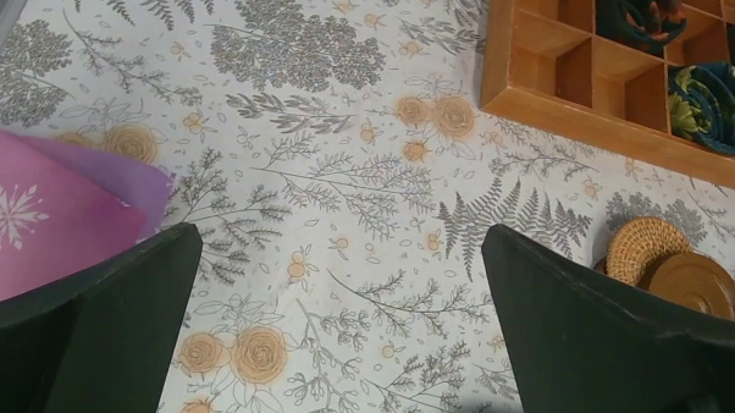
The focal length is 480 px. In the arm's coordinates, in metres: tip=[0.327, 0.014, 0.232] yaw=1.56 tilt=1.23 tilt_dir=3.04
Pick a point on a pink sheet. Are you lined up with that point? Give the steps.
Pink sheet: at (32, 216)
Spot straight below the gripper: (268, 297)
Offset right in the image ≈ -0.149 m
Offset up in the image ≈ 0.037 m
Image right, in the arm's axes = (cos(yaw), sin(yaw)) = (cos(1.56), sin(1.56)) = (0.011, 1.000)
Image up, in the arm's axes = (-sin(yaw), cos(yaw)) = (-1.000, 0.011)
Move = offset right × image right + offset up × image up = -0.149 × (0.011, 1.000) + 0.037 × (-1.000, 0.011) = (-0.039, -0.149) m
New position = tip + move = (0.327, 0.014) + (-0.039, -0.149) = (0.288, -0.135) m
Length of the move = √((-0.039)² + (-0.149)²) = 0.154 m
Lined up (within 0.02 m)? 0.154 ≥ 0.02, so no
